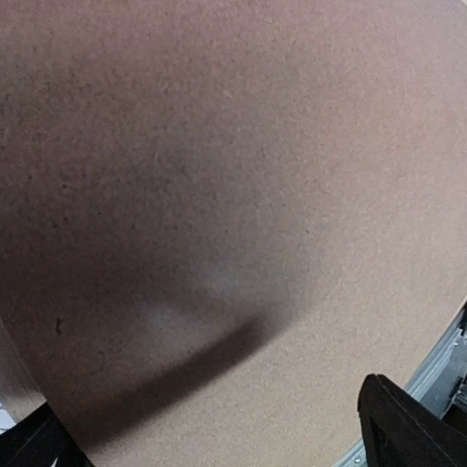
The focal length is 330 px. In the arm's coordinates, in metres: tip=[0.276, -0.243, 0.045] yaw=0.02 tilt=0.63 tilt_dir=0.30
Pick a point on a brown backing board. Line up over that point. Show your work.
Brown backing board: at (219, 199)
Going straight down, the gripper lands at: (198, 363)
Gap right in the picture ≈ 0.009 m
Gap up in the picture ≈ 0.057 m
Picture right, in the arm's axes = (cos(yaw), sin(yaw)) = (cos(0.02), sin(0.02)) = (1.000, 0.020)
Picture up, in the arm's axes = (-sin(yaw), cos(yaw)) = (-0.020, 1.000)
Move = gap right * picture right + gap up * picture up = 0.009 * (1.000, 0.020) + 0.057 * (-0.020, 1.000) = (0.008, 0.057) m
New position = tip + move = (0.276, -0.243) + (0.008, 0.057) = (0.284, -0.186) m
Length of the move = sqrt(0.008^2 + 0.057^2) = 0.058 m
Lined up before the move (within 0.02 m)? 0.058 >= 0.02, so no
